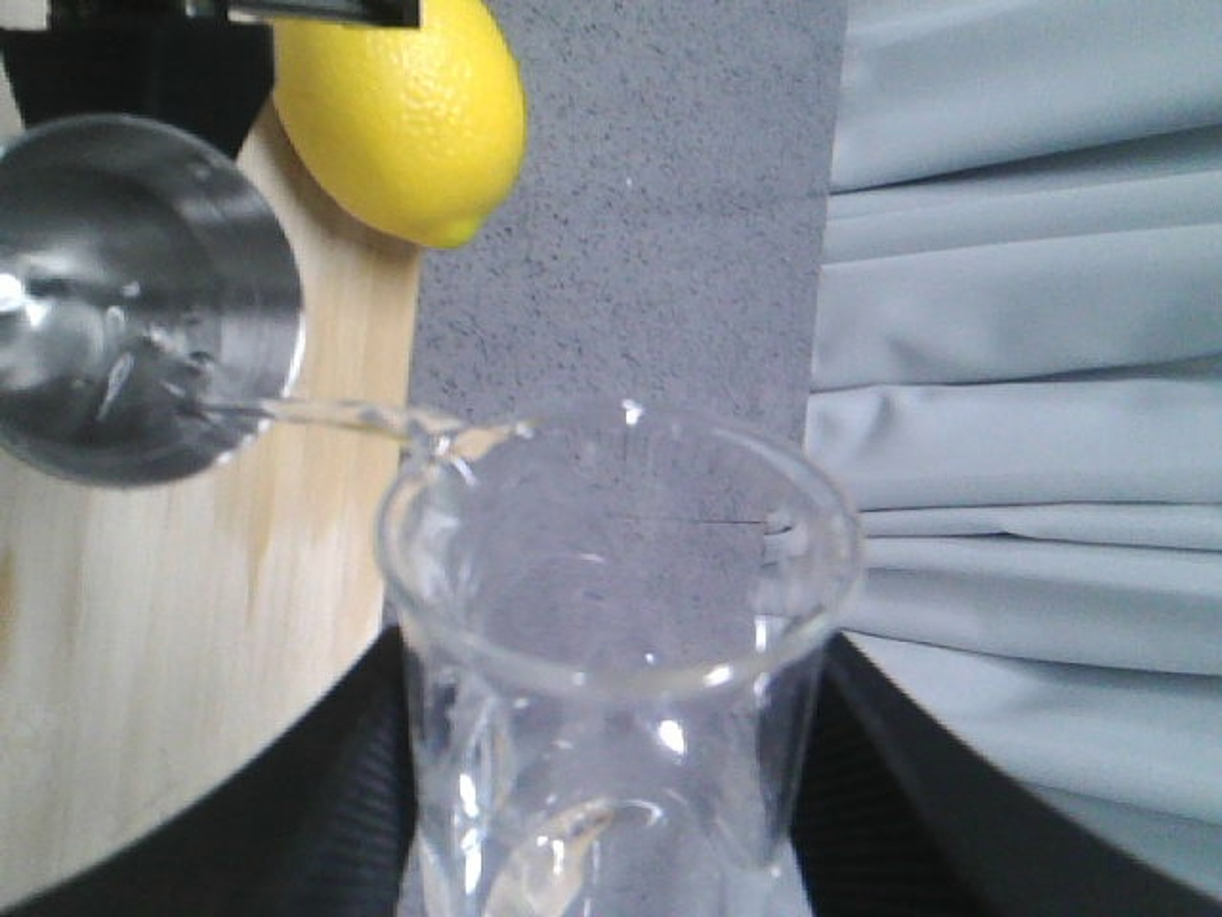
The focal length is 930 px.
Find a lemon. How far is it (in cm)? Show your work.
Position in the image: (405, 119)
Endpoints: (292, 142), (523, 113)
Apparent size = sqrt((523 - 292)^2 + (142 - 113)^2) = 233 px
True size: about 6.3 cm
Distance from the camera = focal length * true size / apparent size = 930 * 6.3 / 233 = 25.1 cm
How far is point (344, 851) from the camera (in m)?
0.084
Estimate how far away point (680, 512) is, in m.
0.112
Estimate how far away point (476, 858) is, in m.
0.112
